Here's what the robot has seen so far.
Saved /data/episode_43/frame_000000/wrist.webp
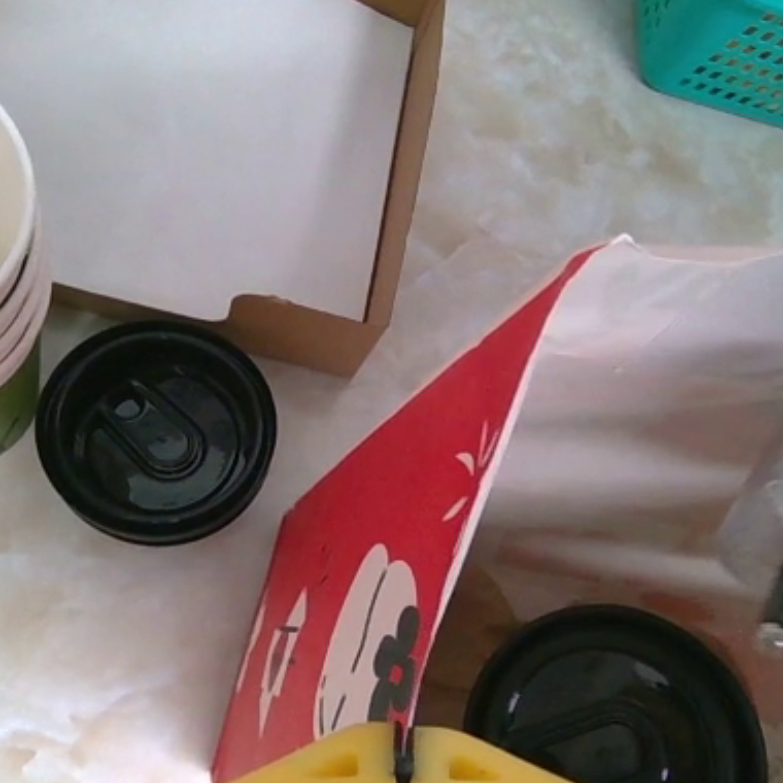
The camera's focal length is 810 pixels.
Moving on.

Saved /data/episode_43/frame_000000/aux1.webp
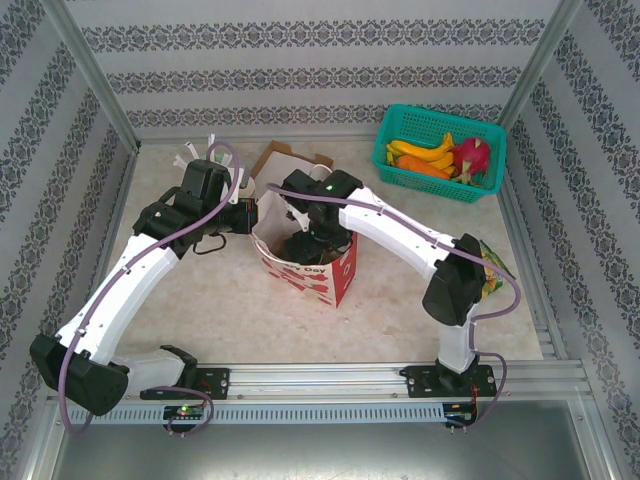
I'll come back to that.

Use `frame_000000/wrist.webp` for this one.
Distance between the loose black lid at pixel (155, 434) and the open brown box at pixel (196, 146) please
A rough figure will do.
roughly 142 mm
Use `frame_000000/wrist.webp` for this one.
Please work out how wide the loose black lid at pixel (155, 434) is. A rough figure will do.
91 mm
